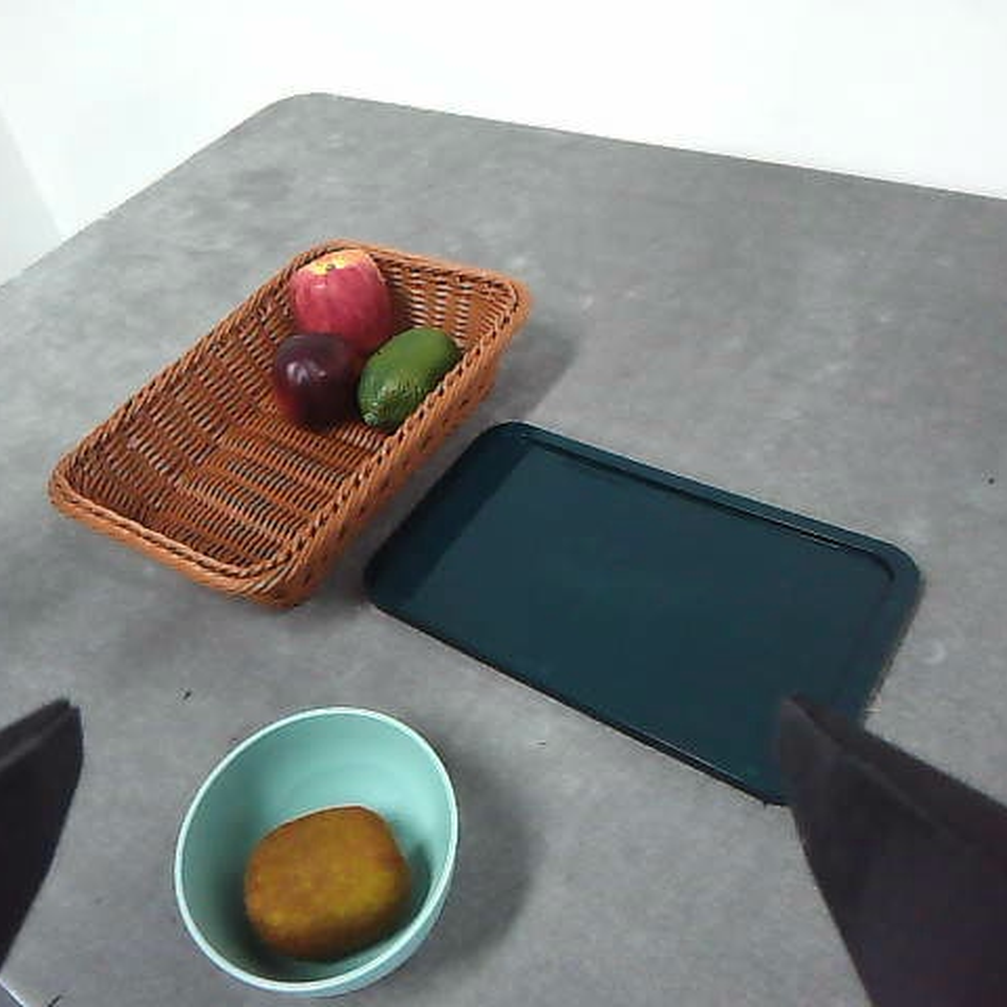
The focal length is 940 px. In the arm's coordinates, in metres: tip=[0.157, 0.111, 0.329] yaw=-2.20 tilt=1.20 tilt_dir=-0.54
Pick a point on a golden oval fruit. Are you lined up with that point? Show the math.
Golden oval fruit: pixel (324, 884)
Where the gripper would land if lowered straight down: below the image
Error right in the image ≈ -0.100 m
Error up in the image ≈ 0.108 m
Image right, in the arm's axes = (cos(yaw), sin(yaw)) = (cos(-2.20), sin(-2.20)) = (-0.589, -0.808)
Image up, in the arm's axes = (-sin(yaw), cos(yaw)) = (0.808, -0.589)
Move = error right * image right + error up * image up = -0.100 * (-0.589, -0.808) + 0.108 * (0.808, -0.589) = (0.146, 0.017) m
New position = tip + move = (0.157, 0.111) + (0.146, 0.017) = (0.303, 0.128) m
Length of the move = sqrt(0.146^2 + 0.017^2) = 0.147 m
Lined up (within 0.02 m)? 0.147 >= 0.02, so no
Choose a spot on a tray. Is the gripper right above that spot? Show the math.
Tray: pixel (643, 598)
Where the gripper would land if lowered straight down: below the image
Error right in the image ≈ 0.054 m
Error up in the image ≈ 0.266 m
Image right, in the arm's axes = (cos(yaw), sin(yaw)) = (cos(-2.20), sin(-2.20)) = (-0.589, -0.808)
Image up, in the arm's axes = (-sin(yaw), cos(yaw)) = (0.808, -0.589)
Move = error right * image right + error up * image up = 0.054 * (-0.589, -0.808) + 0.266 * (0.808, -0.589) = (0.183, -0.200) m
New position = tip + move = (0.157, 0.111) + (0.183, -0.200) = (0.340, -0.089) m
Length of the move = sqrt(0.183^2 + (-0.200)^2) = 0.271 m
Lined up (within 0.02 m)? 0.271 >= 0.02, so no
